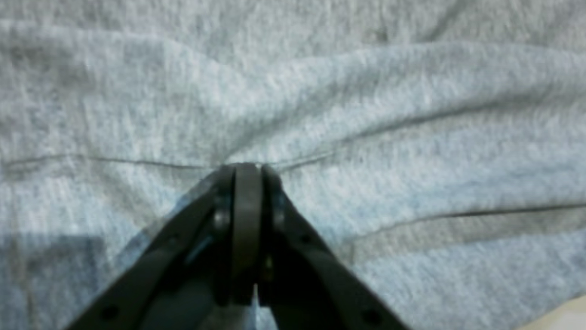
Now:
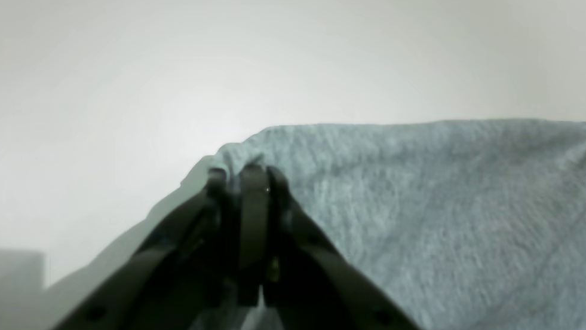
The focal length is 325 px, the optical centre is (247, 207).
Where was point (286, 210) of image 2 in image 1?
on the gripper
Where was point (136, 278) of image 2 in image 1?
on the gripper
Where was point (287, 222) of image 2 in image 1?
on the gripper
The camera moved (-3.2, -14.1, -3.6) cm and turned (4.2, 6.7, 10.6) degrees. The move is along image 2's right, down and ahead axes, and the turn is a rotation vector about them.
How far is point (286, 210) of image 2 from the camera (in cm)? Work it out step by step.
Same point in image 1: it moves with the camera, so can't triangulate
Estimated depth ≈ 9.7 cm
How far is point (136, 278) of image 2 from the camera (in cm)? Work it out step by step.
Same point in image 1: it moves with the camera, so can't triangulate
Estimated depth ≈ 6.9 cm
